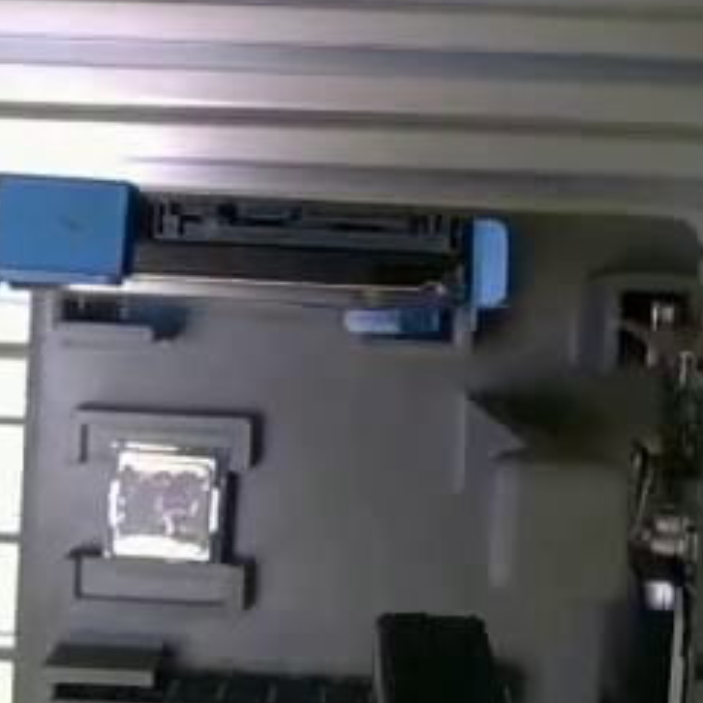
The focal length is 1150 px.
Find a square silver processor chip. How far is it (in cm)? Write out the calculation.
Position in the image: (164, 489)
Edges: (108, 502), (219, 502)
Span in pixels = 219 − 108 = 111 px
Real span ≈ 3.4 cm
Depth = focal length × real span ÷ span in pixels = 1150 × 3.4 ÷ 111 = 35.2 cm
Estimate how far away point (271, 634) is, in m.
0.371
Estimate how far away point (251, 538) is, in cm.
37.1
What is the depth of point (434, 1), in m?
0.379
